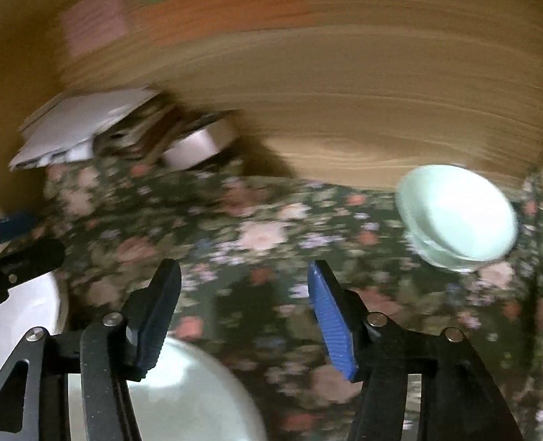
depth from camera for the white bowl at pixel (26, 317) 23.8 cm
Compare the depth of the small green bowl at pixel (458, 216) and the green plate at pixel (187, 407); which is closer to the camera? The green plate
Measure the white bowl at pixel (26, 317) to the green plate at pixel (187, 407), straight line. 26.2 cm
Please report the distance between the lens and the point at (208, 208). 34.8 cm
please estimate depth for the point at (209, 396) 17.7 cm
